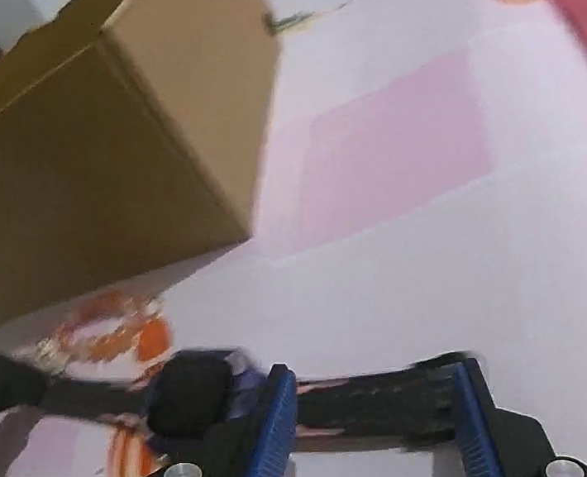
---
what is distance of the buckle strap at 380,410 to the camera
approximately 13 cm
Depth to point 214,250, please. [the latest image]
approximately 24 cm
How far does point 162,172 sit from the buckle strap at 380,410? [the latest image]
approximately 13 cm
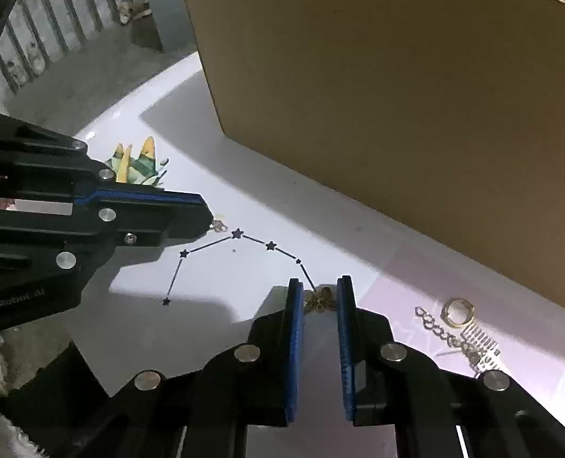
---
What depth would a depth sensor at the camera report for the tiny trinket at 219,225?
approximately 16 cm
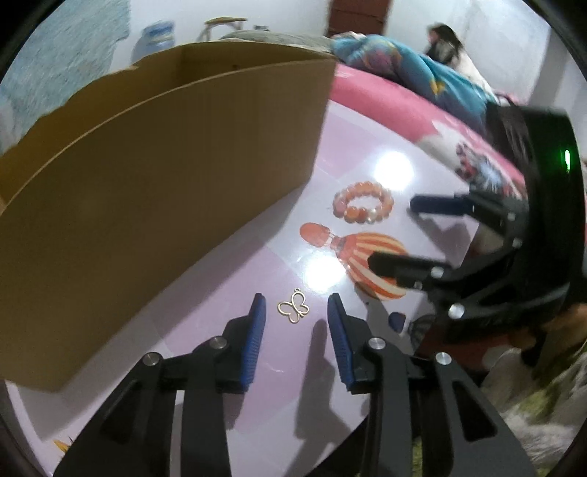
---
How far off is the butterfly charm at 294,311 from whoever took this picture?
approximately 13 cm
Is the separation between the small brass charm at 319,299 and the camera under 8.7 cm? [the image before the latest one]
no
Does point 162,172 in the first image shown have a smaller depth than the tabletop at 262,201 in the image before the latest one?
no
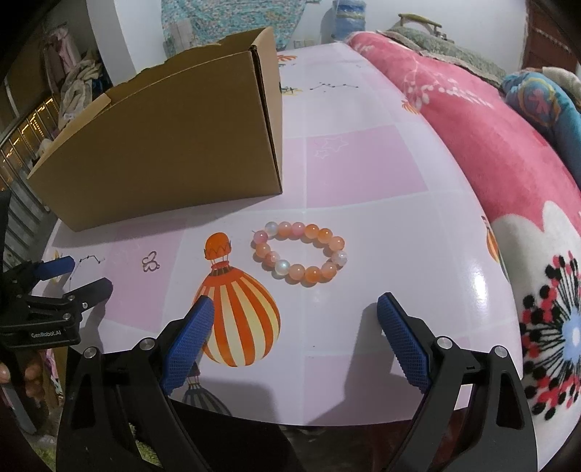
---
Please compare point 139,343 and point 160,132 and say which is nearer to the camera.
point 139,343
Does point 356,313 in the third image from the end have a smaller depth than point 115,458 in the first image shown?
yes
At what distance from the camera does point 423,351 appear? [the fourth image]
approximately 6 cm
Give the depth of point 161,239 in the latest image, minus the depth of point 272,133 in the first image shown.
-12 cm
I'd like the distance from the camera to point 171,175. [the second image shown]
approximately 18 cm
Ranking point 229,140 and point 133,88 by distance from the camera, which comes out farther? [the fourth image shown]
point 133,88
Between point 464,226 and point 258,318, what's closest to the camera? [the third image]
point 258,318
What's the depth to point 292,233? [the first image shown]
approximately 22 cm
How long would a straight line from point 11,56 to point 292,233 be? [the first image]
approximately 34 cm
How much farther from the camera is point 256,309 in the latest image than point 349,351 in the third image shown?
5 cm
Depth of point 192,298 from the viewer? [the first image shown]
approximately 23 cm
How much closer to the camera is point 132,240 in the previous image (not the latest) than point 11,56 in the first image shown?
30 cm
